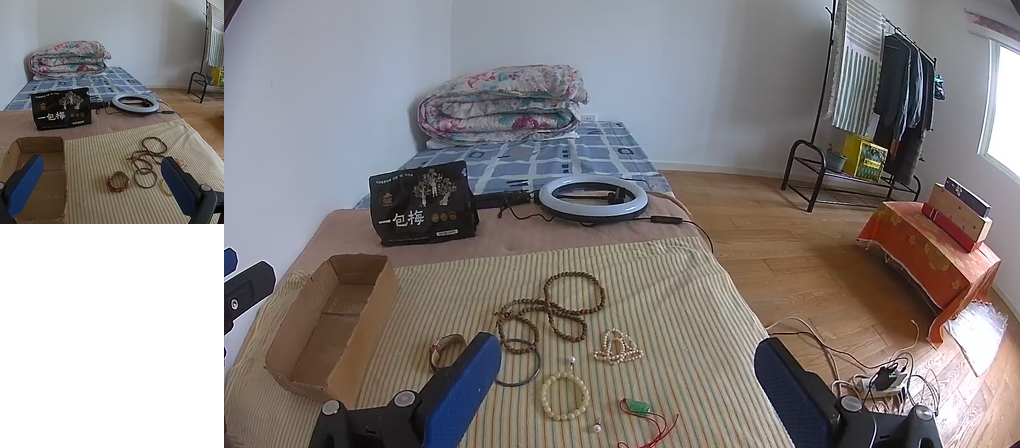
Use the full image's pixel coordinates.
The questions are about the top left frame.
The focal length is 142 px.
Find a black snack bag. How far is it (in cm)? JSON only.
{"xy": [62, 111], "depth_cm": 54.7}
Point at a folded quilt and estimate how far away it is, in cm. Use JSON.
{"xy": [69, 60], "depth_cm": 116.8}
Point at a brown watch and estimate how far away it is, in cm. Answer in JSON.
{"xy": [118, 181], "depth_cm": 35.5}
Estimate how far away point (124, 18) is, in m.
1.438
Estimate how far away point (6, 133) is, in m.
0.507
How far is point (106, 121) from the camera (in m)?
0.613
